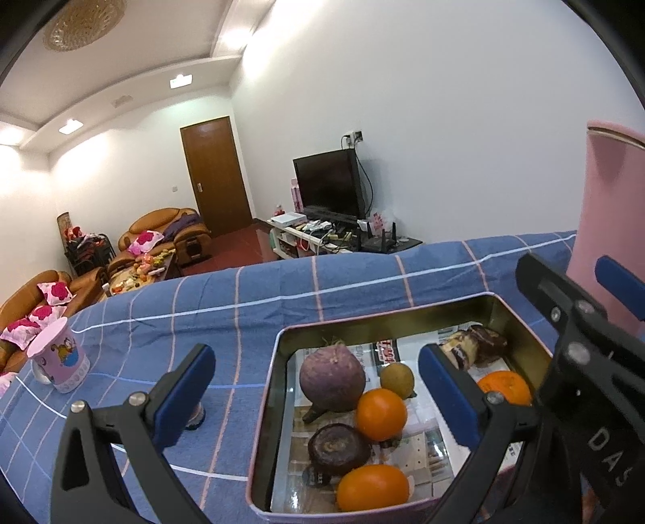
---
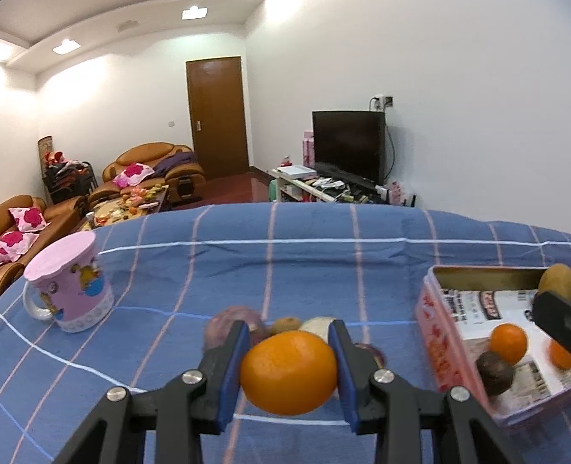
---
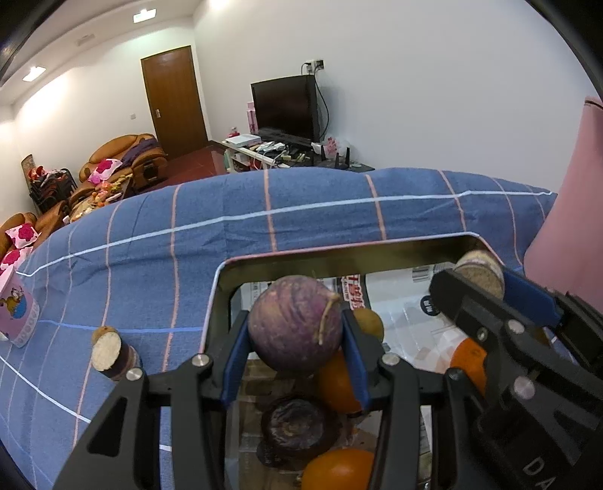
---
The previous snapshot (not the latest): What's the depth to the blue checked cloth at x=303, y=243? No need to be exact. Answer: 10 in.
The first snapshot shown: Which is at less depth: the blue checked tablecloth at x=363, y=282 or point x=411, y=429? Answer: Point x=411, y=429.
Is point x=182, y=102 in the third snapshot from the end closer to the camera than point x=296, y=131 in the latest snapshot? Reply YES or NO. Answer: NO.
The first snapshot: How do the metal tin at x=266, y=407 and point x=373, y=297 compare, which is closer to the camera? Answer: The metal tin at x=266, y=407.
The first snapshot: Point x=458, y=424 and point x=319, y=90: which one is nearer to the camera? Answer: Point x=458, y=424.
